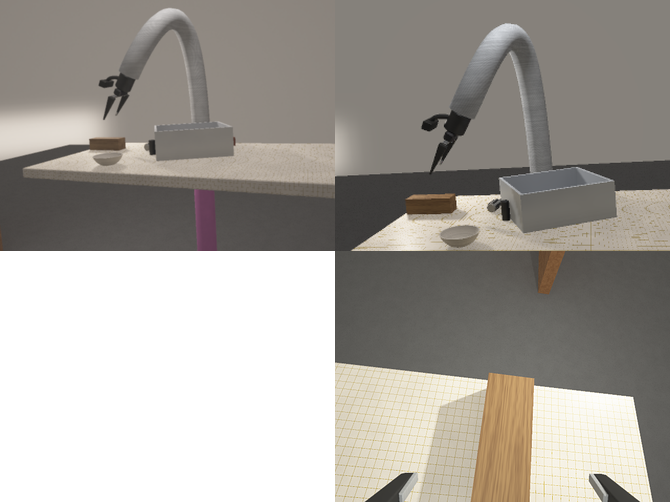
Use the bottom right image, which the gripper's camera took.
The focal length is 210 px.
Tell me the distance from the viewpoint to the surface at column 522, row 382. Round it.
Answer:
21 cm
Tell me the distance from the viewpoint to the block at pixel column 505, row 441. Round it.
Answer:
19 cm
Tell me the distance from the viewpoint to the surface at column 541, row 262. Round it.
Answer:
132 cm
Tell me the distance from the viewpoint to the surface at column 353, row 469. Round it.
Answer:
21 cm
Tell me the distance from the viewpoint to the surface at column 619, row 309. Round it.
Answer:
133 cm
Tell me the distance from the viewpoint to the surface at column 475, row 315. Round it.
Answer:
121 cm
